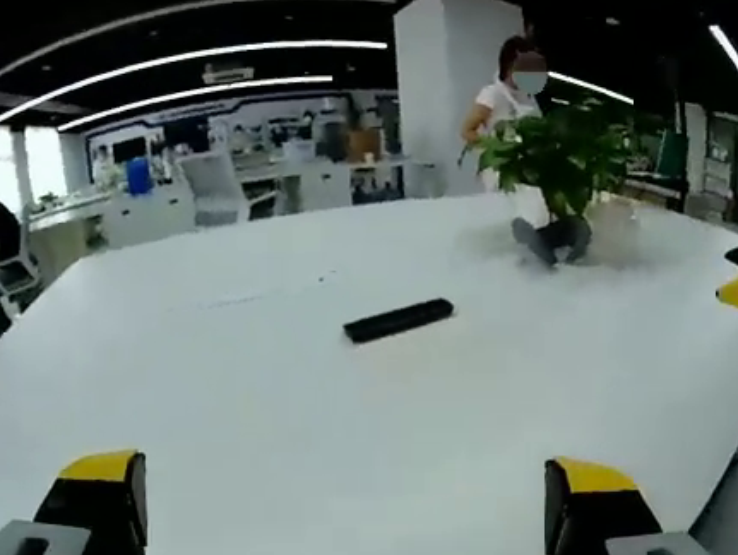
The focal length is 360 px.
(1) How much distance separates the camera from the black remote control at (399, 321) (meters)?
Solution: about 0.460 m
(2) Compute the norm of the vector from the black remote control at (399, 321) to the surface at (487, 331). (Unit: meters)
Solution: about 0.113 m
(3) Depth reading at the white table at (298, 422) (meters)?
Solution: about 0.313 m
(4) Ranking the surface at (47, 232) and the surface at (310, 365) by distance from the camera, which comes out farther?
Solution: the surface at (47, 232)
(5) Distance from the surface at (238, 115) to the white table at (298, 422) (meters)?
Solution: about 5.148 m
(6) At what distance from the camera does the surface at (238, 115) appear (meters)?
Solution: about 4.506 m
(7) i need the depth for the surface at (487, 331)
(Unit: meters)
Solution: about 0.440 m
